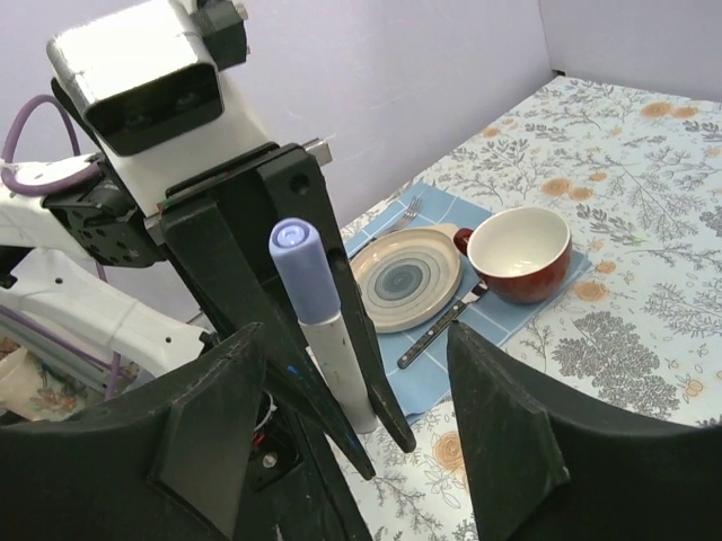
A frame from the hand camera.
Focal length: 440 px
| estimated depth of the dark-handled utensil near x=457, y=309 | 56.2cm |
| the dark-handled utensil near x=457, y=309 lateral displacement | Right 12.2cm |
